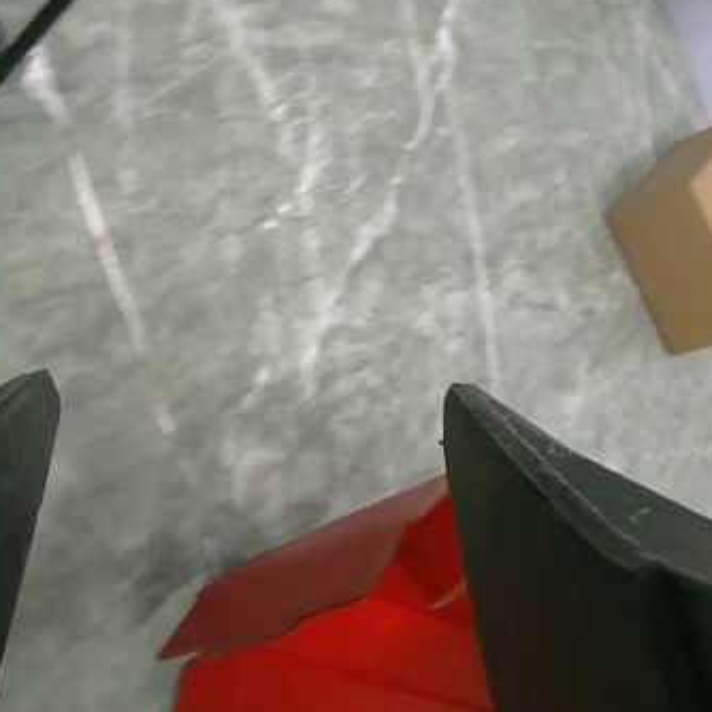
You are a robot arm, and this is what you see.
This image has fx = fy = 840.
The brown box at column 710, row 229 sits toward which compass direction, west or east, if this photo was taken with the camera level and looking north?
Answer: East
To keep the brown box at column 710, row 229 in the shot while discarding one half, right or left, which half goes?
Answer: Left
